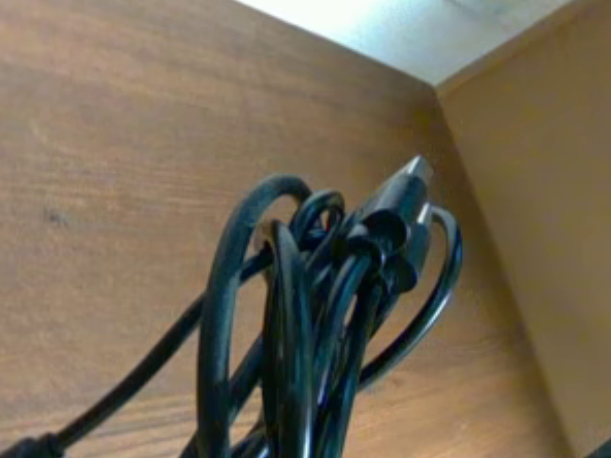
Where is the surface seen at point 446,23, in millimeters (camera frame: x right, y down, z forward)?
(185, -267, 888)

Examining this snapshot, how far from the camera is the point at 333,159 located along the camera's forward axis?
72.7cm

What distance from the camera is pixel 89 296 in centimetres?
42.5

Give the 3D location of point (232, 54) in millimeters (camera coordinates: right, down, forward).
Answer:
(-71, -169, 664)

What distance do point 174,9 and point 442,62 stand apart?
49.1cm

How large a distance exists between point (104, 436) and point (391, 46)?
2.189ft

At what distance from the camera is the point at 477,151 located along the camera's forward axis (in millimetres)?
1018

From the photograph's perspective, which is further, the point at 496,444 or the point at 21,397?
the point at 496,444

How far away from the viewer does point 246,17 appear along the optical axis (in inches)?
28.06

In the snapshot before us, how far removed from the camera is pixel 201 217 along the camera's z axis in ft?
1.748

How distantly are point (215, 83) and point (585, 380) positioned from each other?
25.00 inches

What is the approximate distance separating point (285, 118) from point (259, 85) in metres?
0.042

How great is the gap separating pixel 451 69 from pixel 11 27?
695mm

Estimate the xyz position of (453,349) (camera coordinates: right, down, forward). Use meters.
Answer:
(0.168, 0.138, 0.755)

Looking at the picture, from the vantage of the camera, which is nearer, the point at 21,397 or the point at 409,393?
the point at 21,397

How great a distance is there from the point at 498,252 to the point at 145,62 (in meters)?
0.612

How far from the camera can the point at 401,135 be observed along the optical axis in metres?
0.889

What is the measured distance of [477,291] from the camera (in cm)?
86.8

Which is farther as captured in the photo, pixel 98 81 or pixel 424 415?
pixel 424 415

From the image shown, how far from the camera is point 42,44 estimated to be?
485 mm

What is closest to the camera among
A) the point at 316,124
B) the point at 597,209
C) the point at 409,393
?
the point at 409,393

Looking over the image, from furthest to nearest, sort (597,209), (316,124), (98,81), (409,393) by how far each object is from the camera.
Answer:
(597,209) → (316,124) → (409,393) → (98,81)

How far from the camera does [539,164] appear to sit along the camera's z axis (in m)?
0.955
